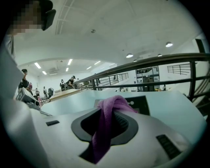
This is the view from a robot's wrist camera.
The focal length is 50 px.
(1) is the cloth near (106, 121) behind the surface at (123, 51) depth-wise
Answer yes or no.
Solution: no
(2) Less than 0.7 m between the lens and the surface at (67, 50)? Answer yes or no.
Solution: no
(3) Report the point-to-point distance between the cloth near (106, 121) and the surface at (103, 52).
Solution: 3.65 m
(4) Estimate how far from the lens the surface at (110, 120) is.
Solution: 0.09 m
